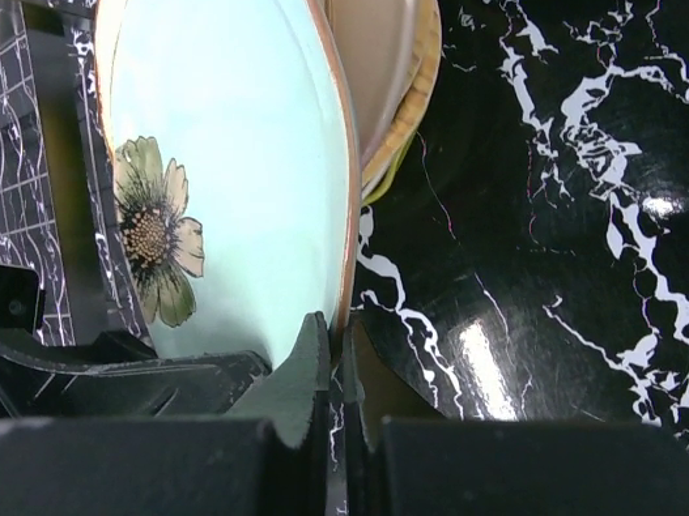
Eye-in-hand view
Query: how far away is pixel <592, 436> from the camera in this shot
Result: approx. 33 millimeters
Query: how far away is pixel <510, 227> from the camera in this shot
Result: approx. 266 millimeters
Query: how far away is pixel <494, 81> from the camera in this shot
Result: approx. 263 millimeters
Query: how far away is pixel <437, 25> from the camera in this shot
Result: approx. 219 millimeters
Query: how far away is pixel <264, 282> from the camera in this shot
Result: approx. 198 millimeters
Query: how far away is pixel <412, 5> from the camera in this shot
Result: approx. 187 millimeters
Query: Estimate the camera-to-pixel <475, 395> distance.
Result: approx. 287 millimeters
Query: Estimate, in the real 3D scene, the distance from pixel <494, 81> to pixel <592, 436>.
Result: approx. 259 millimeters
